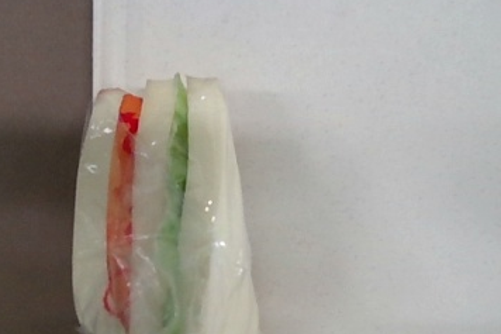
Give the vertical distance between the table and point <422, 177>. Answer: It's 0.0 cm up.
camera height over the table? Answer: The camera is at 22.6 cm.
